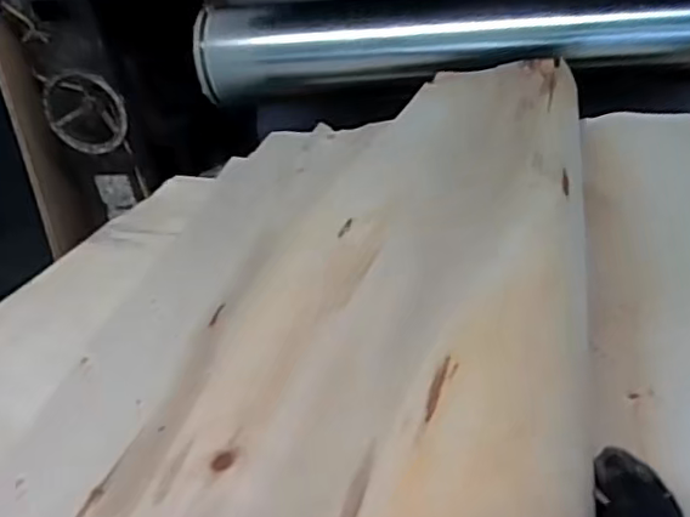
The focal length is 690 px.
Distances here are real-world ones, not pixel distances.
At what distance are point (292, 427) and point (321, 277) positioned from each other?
0.590ft

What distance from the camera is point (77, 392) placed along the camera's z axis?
767 mm

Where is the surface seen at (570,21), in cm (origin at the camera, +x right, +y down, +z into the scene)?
(40.8, -42.7, 123.3)

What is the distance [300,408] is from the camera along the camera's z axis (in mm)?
531

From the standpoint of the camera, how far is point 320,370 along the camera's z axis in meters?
0.561

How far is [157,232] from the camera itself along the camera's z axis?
1.112 meters

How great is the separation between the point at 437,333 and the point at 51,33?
3.430 ft

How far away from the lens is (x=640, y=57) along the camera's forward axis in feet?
4.069

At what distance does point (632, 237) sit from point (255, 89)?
33.40 inches

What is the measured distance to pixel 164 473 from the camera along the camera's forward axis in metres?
0.511

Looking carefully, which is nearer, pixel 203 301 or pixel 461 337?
pixel 461 337

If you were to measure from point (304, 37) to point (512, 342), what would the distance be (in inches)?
39.73

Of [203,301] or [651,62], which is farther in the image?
[651,62]

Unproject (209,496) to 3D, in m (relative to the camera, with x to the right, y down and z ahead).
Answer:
(-0.094, 0.167, 0.485)

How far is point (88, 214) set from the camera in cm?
147.1

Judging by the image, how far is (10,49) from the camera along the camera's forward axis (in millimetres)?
1272

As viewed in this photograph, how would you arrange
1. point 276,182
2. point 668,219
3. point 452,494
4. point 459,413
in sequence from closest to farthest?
point 452,494, point 459,413, point 668,219, point 276,182

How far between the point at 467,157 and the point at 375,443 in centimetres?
43.2

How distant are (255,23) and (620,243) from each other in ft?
2.836

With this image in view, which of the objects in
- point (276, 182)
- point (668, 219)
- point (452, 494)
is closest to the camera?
point (452, 494)

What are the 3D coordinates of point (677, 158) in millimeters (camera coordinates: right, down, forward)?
(506, -152, 1022)

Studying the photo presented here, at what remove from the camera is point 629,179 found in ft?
3.340

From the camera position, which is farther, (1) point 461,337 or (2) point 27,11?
(2) point 27,11
